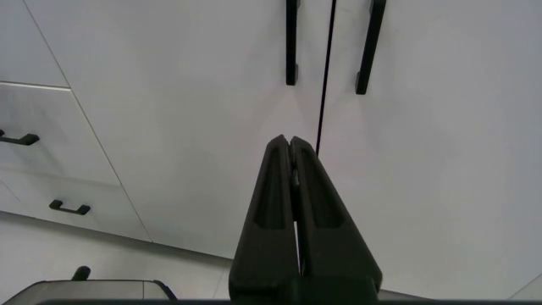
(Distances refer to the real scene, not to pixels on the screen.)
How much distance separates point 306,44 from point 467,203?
33.4 cm

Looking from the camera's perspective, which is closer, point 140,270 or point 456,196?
point 456,196

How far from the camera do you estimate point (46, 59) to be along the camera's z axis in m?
0.40

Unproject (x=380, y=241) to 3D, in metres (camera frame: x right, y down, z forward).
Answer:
(0.200, 0.157, 0.510)

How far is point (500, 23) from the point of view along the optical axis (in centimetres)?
25.8

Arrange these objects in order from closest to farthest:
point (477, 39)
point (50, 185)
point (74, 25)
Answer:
point (477, 39), point (74, 25), point (50, 185)

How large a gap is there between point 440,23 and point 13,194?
38.42 inches

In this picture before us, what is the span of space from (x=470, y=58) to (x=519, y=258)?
15.08 inches

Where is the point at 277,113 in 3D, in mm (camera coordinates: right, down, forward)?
(8, -57, 381)

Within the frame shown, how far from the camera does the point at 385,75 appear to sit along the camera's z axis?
1.019 ft

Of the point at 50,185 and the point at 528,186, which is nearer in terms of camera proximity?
the point at 528,186

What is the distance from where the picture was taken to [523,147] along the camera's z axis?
0.34 metres

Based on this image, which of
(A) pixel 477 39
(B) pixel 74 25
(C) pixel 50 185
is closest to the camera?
(A) pixel 477 39

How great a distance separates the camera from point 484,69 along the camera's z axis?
0.29 m

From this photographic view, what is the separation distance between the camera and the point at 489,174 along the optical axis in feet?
1.21

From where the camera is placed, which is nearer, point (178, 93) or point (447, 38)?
point (447, 38)

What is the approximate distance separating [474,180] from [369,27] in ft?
0.89

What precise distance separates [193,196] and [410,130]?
1.301ft

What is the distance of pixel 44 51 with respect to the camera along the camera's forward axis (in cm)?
39.0

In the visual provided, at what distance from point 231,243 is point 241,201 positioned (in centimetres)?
15.9

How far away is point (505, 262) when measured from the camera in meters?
0.47

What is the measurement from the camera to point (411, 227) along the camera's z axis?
469 millimetres

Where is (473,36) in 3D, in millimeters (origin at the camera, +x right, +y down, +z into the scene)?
(197, -116, 269)
